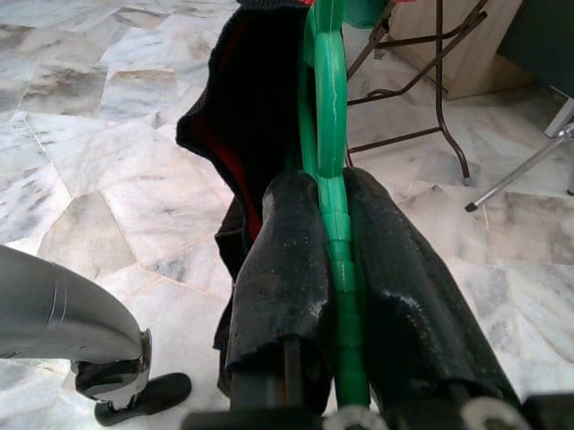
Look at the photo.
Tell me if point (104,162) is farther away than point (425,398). yes
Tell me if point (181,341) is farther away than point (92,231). no
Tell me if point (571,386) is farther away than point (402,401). yes
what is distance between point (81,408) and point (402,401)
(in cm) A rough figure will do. Just about 89 centimetres.
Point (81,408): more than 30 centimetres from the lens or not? yes
